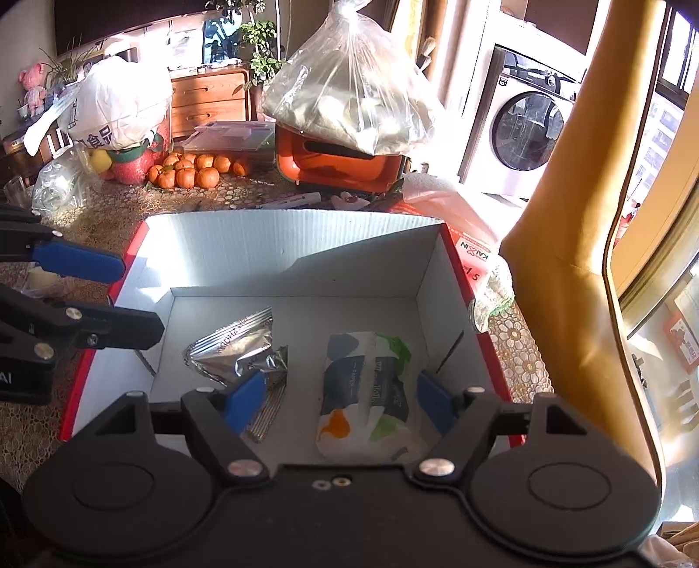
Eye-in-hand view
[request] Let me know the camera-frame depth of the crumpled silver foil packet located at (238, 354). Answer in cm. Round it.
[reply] About 24 centimeters.
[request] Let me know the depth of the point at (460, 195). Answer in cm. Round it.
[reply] About 31 centimeters.
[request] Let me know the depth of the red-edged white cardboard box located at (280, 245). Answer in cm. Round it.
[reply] About 29 centimeters.
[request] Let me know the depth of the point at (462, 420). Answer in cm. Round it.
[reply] About 7 centimeters.
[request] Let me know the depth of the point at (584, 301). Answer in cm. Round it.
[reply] About 40 centimeters.
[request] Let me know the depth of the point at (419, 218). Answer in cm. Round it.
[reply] About 28 centimeters.
